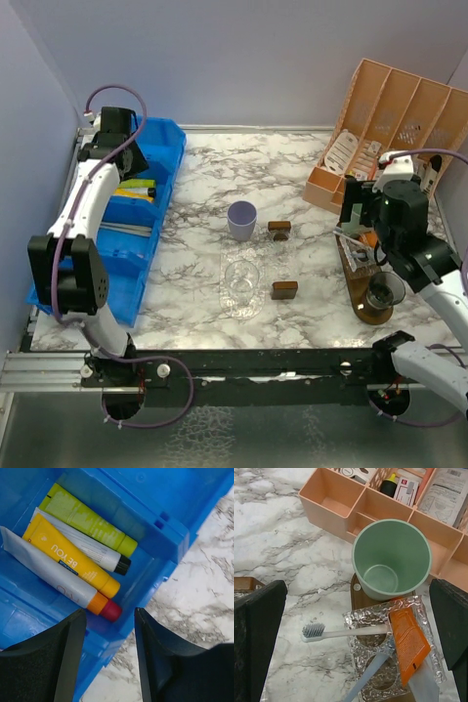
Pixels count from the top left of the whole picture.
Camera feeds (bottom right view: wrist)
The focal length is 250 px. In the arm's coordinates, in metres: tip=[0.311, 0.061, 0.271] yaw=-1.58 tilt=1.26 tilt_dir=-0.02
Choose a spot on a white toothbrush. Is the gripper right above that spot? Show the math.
White toothbrush: pixel (348, 632)
Spot straight below the gripper: (357, 616)
Gap right in the picture ~ -0.009 m
Gap up in the picture ~ -0.018 m
Picture right, in the arm's axes = (cos(yaw), sin(yaw)) = (cos(-1.58), sin(-1.58)) = (-0.009, -1.000)
Picture up, in the arm's axes = (-sin(yaw), cos(yaw)) = (1.000, -0.009)
Move = gap right * picture right + gap up * picture up = -0.009 * (-0.009, -1.000) + (-0.018) * (1.000, -0.009) = (-0.018, 0.009) m
Goal = tip + move = (0.311, 0.061) + (-0.018, 0.009) = (0.293, 0.070) m
Length of the move = sqrt((-0.018)**2 + 0.009**2) = 0.02012 m
Lined up (within 0.02 m)? 0.02012 >= 0.02, so no
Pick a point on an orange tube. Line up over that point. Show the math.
Orange tube: pixel (409, 642)
Spot straight below the gripper: (357, 616)
Gap right in the picture ~ 0.053 m
Gap up in the picture ~ -0.031 m
Picture right, in the arm's axes = (cos(yaw), sin(yaw)) = (cos(-1.58), sin(-1.58)) = (-0.009, -1.000)
Picture up, in the arm's axes = (-sin(yaw), cos(yaw)) = (1.000, -0.009)
Move = gap right * picture right + gap up * picture up = 0.053 * (-0.009, -1.000) + (-0.031) * (1.000, -0.009) = (-0.031, -0.053) m
Goal = tip + move = (0.311, 0.061) + (-0.031, -0.053) = (0.280, 0.008) m
Length of the move = sqrt((-0.031)**2 + (-0.053)**2) = 0.061 m
Lined up to begin with (within 0.02 m)? 0.061 >= 0.02, so no
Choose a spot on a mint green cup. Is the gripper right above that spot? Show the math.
Mint green cup: pixel (391, 557)
Spot straight below the gripper: (357, 616)
Gap right in the picture ~ 0.050 m
Gap up in the picture ~ 0.089 m
Picture right, in the arm's axes = (cos(yaw), sin(yaw)) = (cos(-1.58), sin(-1.58)) = (-0.009, -1.000)
Picture up, in the arm's axes = (-sin(yaw), cos(yaw)) = (1.000, -0.009)
Move = gap right * picture right + gap up * picture up = 0.050 * (-0.009, -1.000) + 0.089 * (1.000, -0.009) = (0.089, -0.051) m
Goal = tip + move = (0.311, 0.061) + (0.089, -0.051) = (0.400, 0.010) m
Length of the move = sqrt(0.089**2 + (-0.051)**2) = 0.103 m
Lined up (within 0.02 m)? 0.103 >= 0.02, so no
